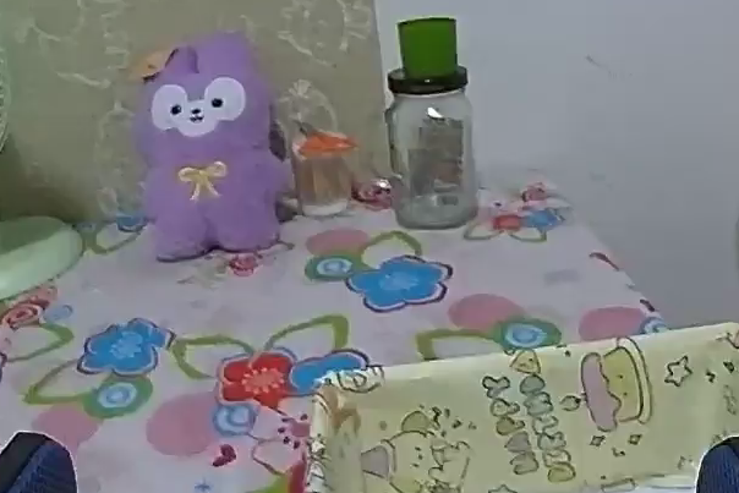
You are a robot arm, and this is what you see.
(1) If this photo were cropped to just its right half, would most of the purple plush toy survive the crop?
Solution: no
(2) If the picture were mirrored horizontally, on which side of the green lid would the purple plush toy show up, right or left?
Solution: right
